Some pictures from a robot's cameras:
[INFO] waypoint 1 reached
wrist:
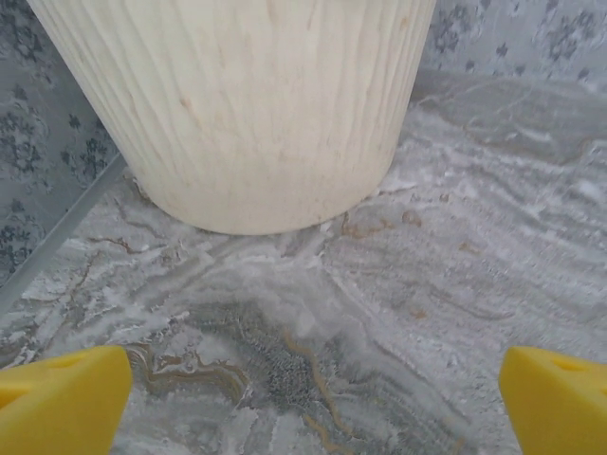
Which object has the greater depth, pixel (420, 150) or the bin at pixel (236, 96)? Pixel (420, 150)
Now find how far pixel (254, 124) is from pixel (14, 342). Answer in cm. Approximately 18.8 centimeters
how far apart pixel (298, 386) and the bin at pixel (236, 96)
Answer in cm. Approximately 14.7 centimeters
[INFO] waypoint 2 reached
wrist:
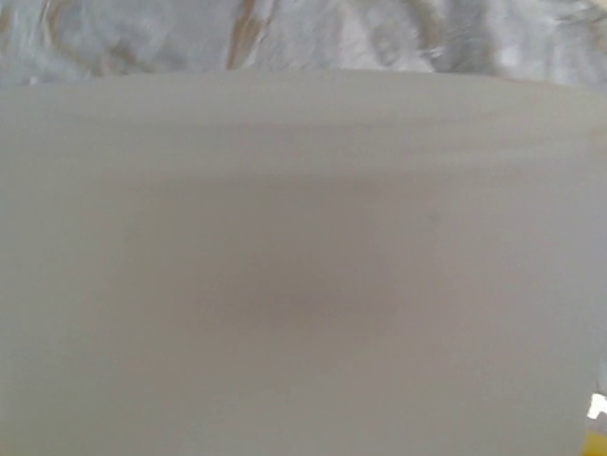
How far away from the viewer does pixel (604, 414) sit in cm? Approximately 25.3 centimeters
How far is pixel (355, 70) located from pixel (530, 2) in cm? Approximately 12.5 centimeters
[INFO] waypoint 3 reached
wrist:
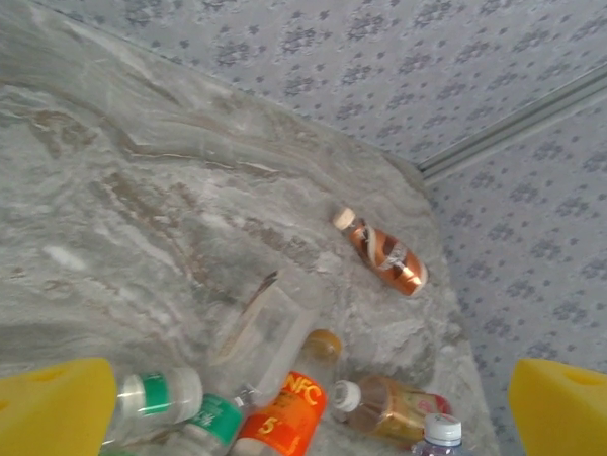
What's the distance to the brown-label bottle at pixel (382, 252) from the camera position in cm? Approximately 56.5 centimeters
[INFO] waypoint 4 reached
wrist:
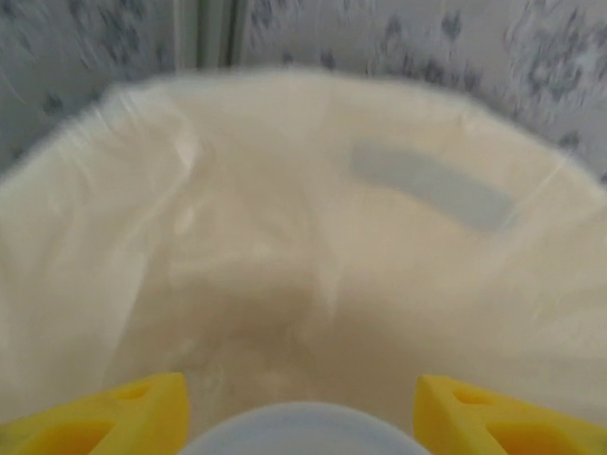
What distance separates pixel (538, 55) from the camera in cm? Approximately 22.0 centimeters
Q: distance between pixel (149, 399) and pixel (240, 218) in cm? Approximately 14.1 centimeters
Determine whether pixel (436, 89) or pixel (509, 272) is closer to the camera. Pixel (509, 272)
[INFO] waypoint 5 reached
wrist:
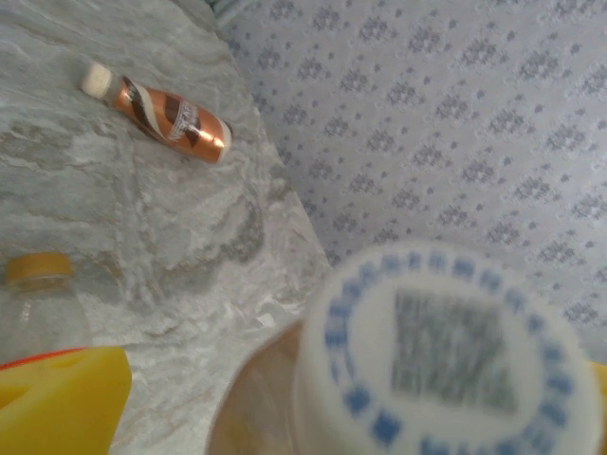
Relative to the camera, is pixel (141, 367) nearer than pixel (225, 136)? Yes
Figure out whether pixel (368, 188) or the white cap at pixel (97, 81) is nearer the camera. The white cap at pixel (97, 81)
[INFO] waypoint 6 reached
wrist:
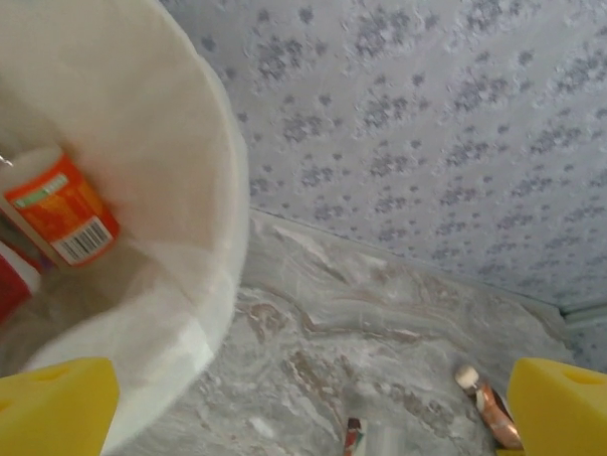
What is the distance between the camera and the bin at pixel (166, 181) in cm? Approximately 23.9 centimeters
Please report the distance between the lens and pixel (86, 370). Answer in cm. Approximately 8.3 centimeters
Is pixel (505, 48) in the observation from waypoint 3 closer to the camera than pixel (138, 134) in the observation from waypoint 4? No
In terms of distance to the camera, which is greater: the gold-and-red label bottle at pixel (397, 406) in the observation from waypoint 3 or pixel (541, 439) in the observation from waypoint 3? The gold-and-red label bottle at pixel (397, 406) in the observation from waypoint 3
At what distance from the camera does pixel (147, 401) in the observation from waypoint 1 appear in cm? Approximately 19.0 centimeters
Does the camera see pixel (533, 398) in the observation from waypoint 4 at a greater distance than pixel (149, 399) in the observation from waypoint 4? Yes
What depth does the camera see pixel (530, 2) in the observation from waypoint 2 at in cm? Approximately 27.6 centimeters
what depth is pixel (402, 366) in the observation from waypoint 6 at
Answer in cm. Approximately 56.1 centimeters
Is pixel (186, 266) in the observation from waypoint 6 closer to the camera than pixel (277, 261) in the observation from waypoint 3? Yes
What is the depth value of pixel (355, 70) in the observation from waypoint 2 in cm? Approximately 21.8 centimeters
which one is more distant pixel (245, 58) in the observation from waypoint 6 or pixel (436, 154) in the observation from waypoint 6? Pixel (436, 154) in the observation from waypoint 6
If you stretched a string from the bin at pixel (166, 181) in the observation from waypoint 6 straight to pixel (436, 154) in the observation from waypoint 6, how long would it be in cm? Approximately 31.3 centimeters
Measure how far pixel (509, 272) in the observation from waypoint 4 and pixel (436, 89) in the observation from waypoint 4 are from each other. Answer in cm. Approximately 11.8 centimeters
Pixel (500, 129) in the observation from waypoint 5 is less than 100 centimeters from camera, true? Yes
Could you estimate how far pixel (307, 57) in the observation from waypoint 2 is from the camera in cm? Approximately 20.9 centimeters
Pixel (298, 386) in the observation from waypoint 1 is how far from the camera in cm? Approximately 19.2 centimeters
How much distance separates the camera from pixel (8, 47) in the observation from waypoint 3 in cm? Approximately 35.4 centimeters
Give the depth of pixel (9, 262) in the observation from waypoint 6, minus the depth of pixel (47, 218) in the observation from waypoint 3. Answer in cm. -8.6 centimeters
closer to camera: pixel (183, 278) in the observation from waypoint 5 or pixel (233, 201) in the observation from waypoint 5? Pixel (183, 278) in the observation from waypoint 5
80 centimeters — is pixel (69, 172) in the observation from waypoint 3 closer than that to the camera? Yes
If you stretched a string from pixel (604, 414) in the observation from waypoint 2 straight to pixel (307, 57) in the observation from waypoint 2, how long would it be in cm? Approximately 21.8 centimeters
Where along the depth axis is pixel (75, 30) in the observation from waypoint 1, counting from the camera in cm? Approximately 15.6 centimeters
